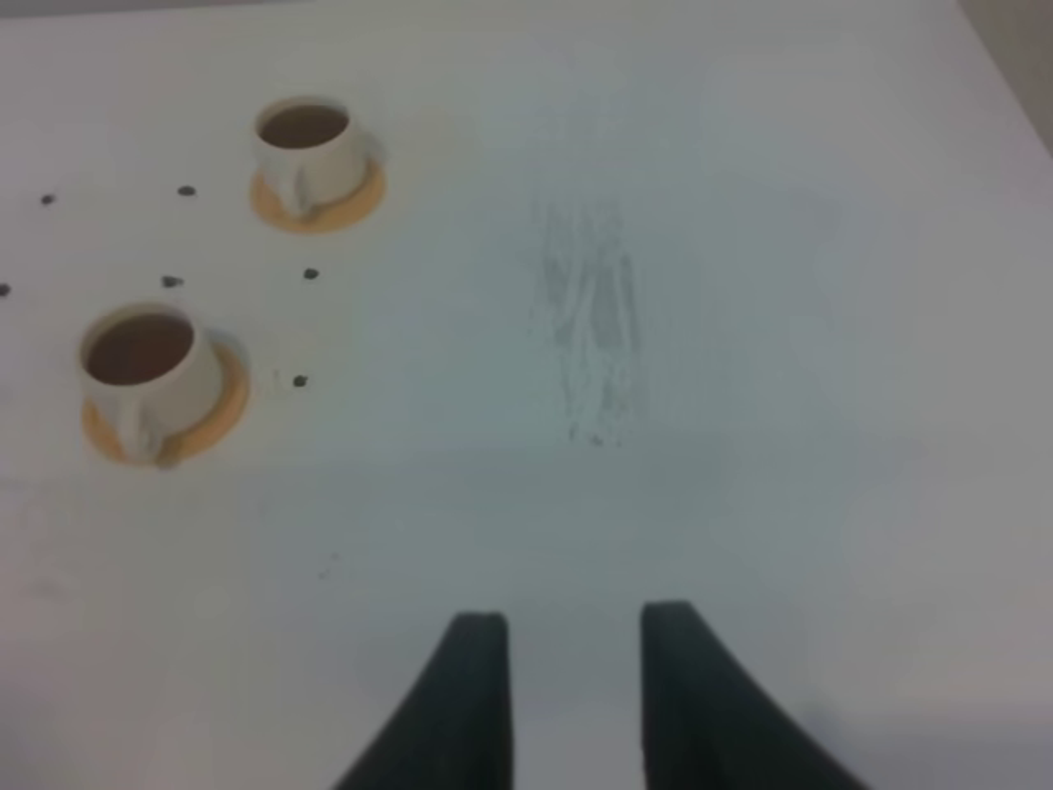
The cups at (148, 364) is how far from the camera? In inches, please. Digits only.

15.2

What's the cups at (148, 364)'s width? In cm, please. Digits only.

4.7

